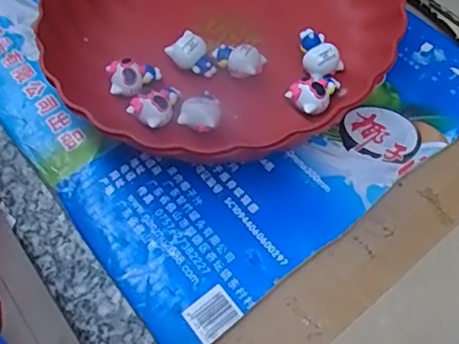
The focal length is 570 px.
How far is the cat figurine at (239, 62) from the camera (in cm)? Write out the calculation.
Edges: (214, 61), (266, 59)
Real span ≈ 3.6 cm
Span in pixels = √((266 − 214)² + (61 − 59)²) = 52 px
Depth = focal length × real span / span in pixels = 570 × 3.6 / 52 = 39.5 cm
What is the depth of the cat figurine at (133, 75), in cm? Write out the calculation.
Edges: (107, 73), (161, 73)
Real span ≈ 3.8 cm
Span in pixels = 161 − 107 = 54 px
Depth = focal length × real span / span in pixels = 570 × 3.8 / 54 = 40.1 cm
